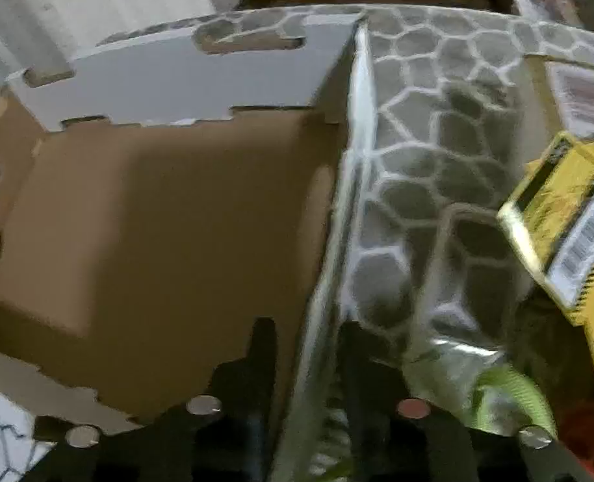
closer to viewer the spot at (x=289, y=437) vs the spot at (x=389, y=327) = The spot at (x=289, y=437)
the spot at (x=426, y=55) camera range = 20.6 cm
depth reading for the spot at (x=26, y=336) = 18.7 cm
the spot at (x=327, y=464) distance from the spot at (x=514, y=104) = 19.1 cm
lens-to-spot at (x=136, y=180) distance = 21.1 cm
